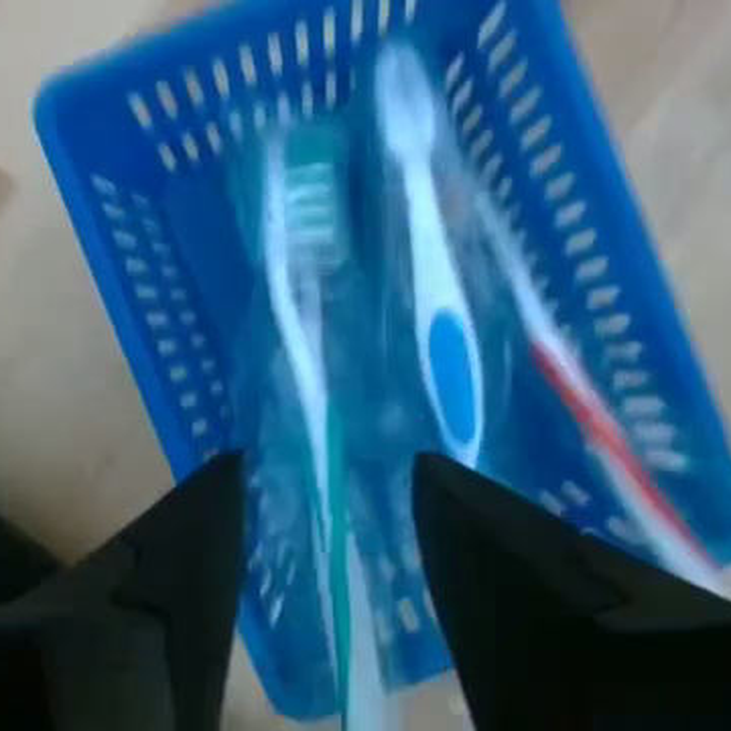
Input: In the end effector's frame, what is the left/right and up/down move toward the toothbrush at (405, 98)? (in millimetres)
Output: To center the toothbrush at (405, 98) on the tool axis, the gripper moves 20 millimetres to the right and 63 millimetres up.
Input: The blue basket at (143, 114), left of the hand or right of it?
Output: Left!
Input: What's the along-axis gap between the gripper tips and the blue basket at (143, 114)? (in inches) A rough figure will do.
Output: Around 3 inches forward.
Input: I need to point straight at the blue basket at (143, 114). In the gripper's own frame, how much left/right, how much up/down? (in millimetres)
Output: It's 41 millimetres to the left and 60 millimetres up.
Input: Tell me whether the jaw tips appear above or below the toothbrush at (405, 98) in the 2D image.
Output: In the 2D image, the jaw tips are below the toothbrush at (405, 98).
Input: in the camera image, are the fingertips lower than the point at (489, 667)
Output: No.
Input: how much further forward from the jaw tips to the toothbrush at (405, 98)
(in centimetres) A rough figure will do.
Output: 7 centimetres from the fingertips.
